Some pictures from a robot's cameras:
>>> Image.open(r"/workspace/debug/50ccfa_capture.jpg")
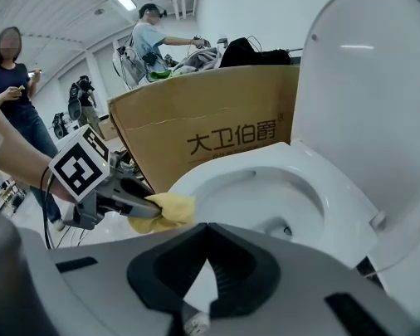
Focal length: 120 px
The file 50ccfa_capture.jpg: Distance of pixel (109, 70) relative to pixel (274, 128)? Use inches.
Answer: 183.5 in
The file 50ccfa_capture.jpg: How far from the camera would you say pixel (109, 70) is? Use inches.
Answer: 97.2 in
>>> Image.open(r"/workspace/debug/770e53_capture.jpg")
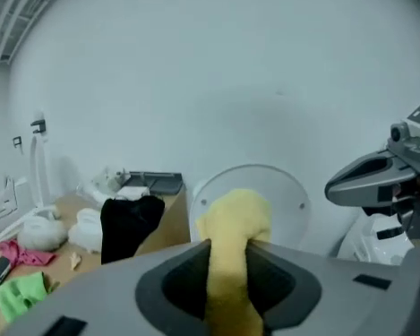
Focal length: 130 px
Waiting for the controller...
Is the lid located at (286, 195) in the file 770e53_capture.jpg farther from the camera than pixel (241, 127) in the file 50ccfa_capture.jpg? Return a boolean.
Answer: false
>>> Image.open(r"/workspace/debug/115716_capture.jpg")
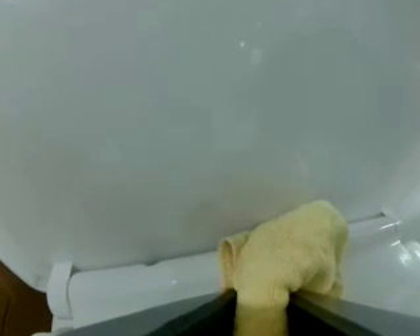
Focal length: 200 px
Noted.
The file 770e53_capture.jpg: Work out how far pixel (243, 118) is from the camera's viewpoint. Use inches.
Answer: 19.6 in
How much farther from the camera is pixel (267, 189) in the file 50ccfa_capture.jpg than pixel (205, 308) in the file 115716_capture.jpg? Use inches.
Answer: 12.4 in
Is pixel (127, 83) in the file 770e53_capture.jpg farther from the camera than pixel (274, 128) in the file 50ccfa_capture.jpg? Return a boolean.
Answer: true
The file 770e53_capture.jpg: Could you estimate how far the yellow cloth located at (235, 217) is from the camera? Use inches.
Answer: 4.2 in
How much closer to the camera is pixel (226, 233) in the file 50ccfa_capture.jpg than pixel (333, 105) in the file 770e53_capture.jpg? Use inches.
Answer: 12.7 in
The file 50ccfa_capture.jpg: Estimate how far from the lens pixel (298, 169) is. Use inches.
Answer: 10.9 in
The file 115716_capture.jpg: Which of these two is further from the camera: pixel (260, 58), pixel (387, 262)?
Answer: pixel (387, 262)
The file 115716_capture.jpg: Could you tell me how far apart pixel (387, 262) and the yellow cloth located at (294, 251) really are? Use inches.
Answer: 4.7 in
